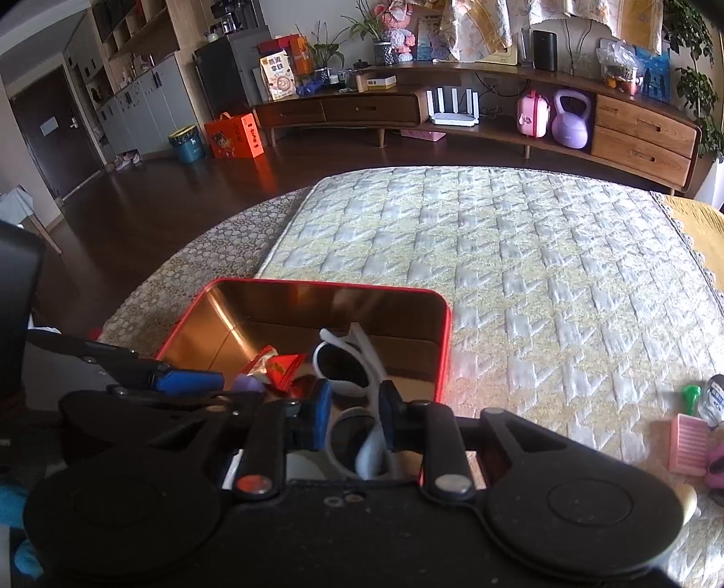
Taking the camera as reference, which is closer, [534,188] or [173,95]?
[534,188]

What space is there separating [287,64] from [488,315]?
221.5 centimetres

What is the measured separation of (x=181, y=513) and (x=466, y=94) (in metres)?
1.830

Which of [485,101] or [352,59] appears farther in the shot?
[352,59]

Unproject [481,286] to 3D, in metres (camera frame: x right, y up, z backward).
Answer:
(0.109, 0.019, -0.279)

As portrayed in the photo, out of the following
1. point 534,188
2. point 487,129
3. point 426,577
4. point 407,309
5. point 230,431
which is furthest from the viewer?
point 487,129

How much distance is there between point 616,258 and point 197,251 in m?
0.507

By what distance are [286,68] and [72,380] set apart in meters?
2.282

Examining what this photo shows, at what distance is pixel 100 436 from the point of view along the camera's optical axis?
76 millimetres

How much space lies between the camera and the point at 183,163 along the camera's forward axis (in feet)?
7.989

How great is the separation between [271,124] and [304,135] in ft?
0.874

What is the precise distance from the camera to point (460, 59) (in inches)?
50.16

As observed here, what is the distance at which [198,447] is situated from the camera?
0.216 feet

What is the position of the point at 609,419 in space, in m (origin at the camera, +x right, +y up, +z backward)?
(0.175, -0.076, -0.175)

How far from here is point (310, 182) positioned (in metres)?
1.580

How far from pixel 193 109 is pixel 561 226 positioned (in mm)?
2829

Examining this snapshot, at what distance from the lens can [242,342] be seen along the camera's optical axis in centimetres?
28.1

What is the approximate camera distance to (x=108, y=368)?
142 mm

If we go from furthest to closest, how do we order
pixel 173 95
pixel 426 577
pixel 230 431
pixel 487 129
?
pixel 173 95
pixel 487 129
pixel 230 431
pixel 426 577

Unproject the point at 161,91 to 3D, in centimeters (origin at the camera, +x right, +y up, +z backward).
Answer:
(-171.8, 192.8, -214.8)

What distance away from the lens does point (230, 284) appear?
247 mm

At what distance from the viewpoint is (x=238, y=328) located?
11.08 inches

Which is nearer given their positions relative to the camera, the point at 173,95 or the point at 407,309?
the point at 407,309
